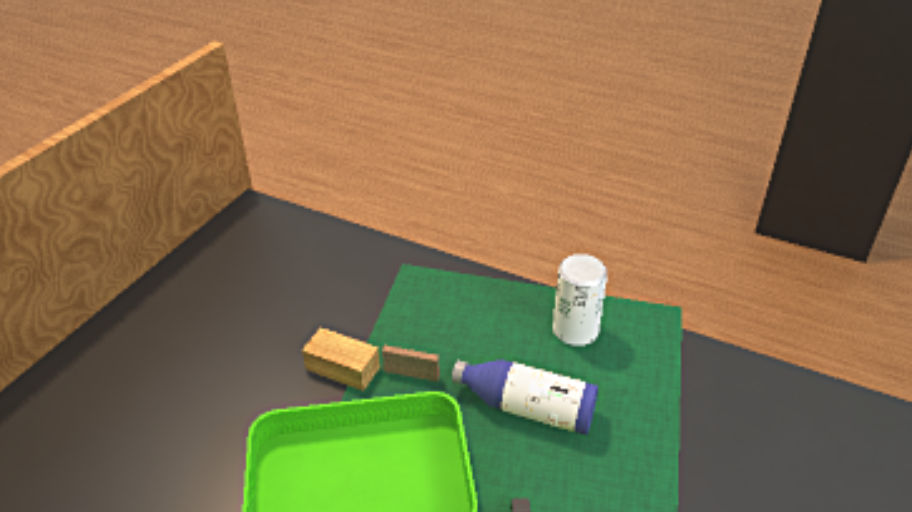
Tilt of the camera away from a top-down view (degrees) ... 50 deg
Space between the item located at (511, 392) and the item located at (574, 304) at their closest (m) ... 0.095m
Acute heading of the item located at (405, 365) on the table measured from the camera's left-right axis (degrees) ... 14 deg
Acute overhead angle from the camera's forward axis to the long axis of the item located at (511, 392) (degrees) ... 69 deg
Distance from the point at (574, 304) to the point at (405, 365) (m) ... 0.243m
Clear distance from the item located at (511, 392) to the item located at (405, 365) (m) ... 0.027m
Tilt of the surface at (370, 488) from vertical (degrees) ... 90 deg
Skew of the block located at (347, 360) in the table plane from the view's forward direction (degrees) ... 65 deg
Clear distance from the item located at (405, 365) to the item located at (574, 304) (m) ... 0.182m
